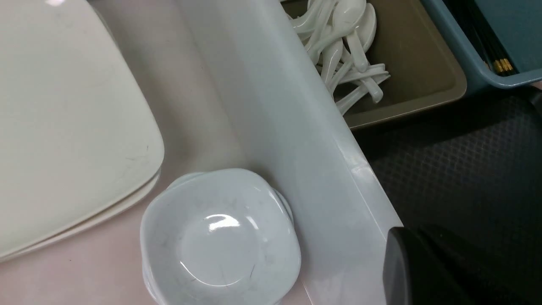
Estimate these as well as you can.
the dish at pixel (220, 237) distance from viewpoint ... 34.8 cm
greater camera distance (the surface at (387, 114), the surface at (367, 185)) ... the surface at (387, 114)
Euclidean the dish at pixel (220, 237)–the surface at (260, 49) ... 16.9 cm
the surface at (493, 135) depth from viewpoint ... 51.6 cm
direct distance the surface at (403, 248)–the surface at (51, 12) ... 42.8 cm
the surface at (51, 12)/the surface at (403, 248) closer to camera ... the surface at (403, 248)
